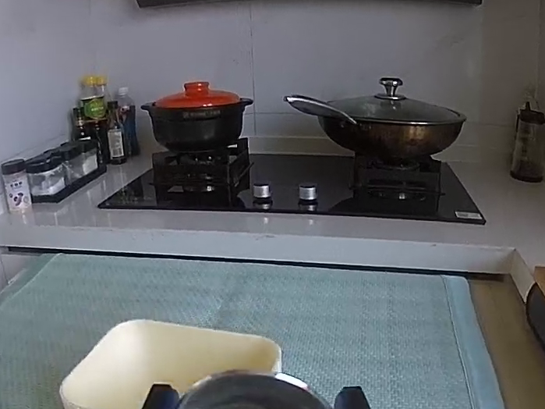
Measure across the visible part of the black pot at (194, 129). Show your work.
Physical span ≈ 19.6 cm
Edge pixels: (153, 128), (242, 123)
Apparent span = √((242 - 153)² + (128 - 123)²) = 89 px
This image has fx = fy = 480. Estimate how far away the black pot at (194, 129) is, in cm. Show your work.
Distance = focal length · physical span / apparent span = 480 · 19.6 / 89 = 105.7 cm
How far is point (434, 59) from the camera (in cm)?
110.5
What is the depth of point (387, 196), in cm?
91.9
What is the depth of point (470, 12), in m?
1.02
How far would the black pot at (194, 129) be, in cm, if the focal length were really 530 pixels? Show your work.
Distance = focal length · physical span / apparent span = 530 · 19.6 / 89 = 116.7 cm
